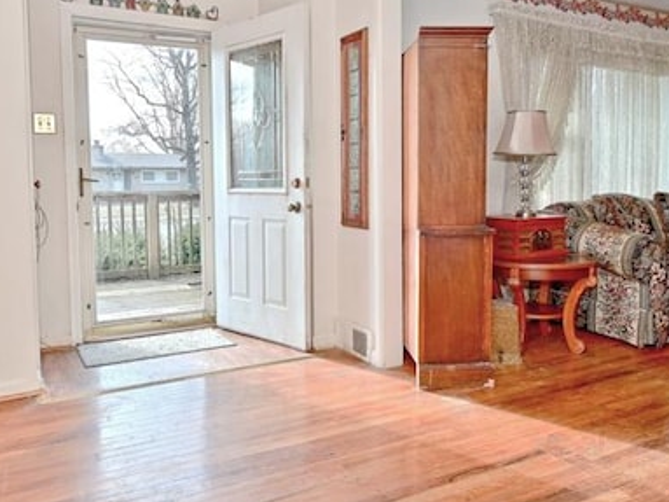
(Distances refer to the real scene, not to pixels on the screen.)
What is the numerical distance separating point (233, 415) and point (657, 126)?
4.57 meters

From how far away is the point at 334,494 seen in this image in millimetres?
2026

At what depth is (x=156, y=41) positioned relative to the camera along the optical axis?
4.06 metres

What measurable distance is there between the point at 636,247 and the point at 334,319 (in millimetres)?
1930

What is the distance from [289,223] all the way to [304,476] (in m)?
1.79

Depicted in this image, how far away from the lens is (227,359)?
137 inches

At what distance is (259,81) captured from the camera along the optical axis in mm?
3779

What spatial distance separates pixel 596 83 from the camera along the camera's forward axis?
478cm

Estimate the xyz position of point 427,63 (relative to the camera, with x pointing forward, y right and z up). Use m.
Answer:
(2.86, 0.46, 0.94)

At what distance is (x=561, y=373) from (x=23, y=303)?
2.83m

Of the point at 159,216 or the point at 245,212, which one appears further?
the point at 159,216

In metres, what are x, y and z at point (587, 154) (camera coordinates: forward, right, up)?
(4.76, 2.09, 0.80)

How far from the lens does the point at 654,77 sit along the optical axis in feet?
16.6

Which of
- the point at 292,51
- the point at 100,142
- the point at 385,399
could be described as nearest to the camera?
the point at 385,399

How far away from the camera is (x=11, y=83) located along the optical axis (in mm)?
2742

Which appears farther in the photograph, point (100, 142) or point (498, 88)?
point (100, 142)

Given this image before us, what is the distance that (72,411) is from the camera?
2.74 metres

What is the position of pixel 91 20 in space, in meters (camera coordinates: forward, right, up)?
(3.68, -1.58, 1.50)

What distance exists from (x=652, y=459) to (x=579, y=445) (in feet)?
0.84

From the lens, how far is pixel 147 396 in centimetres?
293

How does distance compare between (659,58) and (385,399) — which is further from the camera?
(659,58)

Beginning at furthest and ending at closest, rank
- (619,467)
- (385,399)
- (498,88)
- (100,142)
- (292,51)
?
1. (100,142)
2. (498,88)
3. (292,51)
4. (385,399)
5. (619,467)

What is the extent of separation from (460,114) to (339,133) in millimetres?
883
